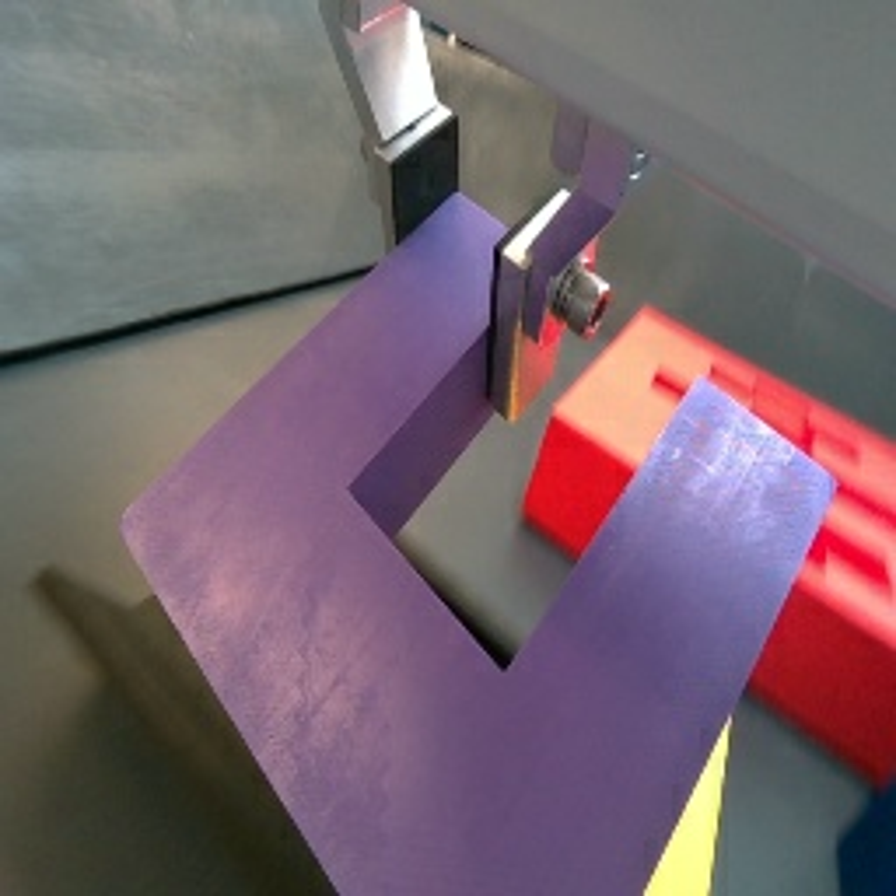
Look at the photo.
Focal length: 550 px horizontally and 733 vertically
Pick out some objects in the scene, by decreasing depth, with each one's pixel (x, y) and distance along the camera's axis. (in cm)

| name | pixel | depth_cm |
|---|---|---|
| red rectangular block | [827, 663] | 24.1 |
| yellow block | [687, 862] | 15.1 |

